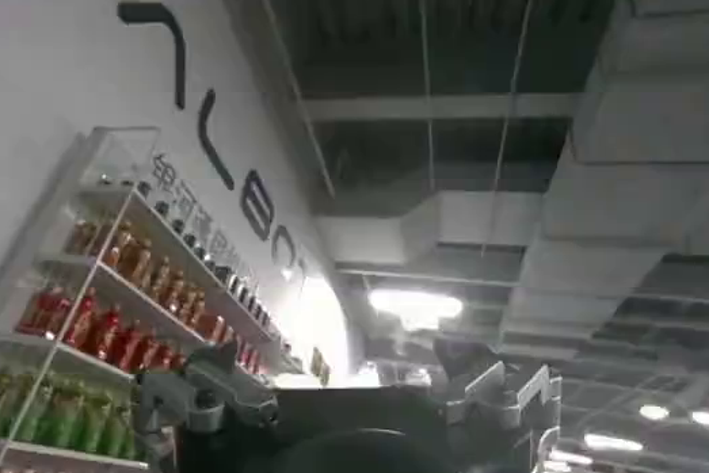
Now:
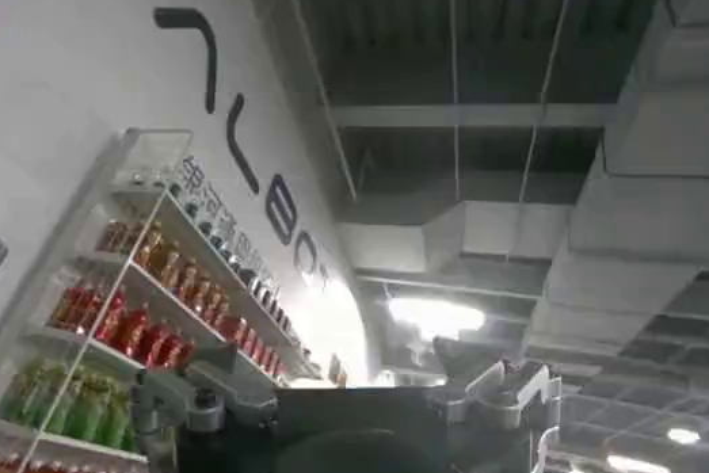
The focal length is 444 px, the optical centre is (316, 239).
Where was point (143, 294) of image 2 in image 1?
[114, 296]
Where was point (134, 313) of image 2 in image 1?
[106, 316]
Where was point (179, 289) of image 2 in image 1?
[152, 289]
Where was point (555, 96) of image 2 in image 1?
[524, 87]
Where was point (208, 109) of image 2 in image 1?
[178, 105]
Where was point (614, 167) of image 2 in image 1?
[583, 155]
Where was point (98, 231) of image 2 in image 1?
[65, 232]
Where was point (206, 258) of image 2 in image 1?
[180, 256]
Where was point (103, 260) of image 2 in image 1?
[71, 263]
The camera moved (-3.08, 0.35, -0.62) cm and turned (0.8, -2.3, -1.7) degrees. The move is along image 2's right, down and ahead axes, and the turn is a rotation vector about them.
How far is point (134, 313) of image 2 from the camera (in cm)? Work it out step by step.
Match in image 1: (106, 316)
Lens distortion: small
Without the rotation = (106, 316) rotated by (-0.8, 2.3, 1.7) degrees = (125, 315)
Disparity in x = 125 − 134 = -9 px, too small to triangulate
Depth by eye ≈ 158.8 cm
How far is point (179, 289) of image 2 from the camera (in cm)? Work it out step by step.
Match in image 1: (152, 289)
Lens distortion: small
Without the rotation = (152, 289) rotated by (-0.8, 2.3, 1.7) degrees = (170, 290)
Disparity in x = 170 − 179 = -9 px, too small to triangulate
Depth by eye ≈ 172.5 cm
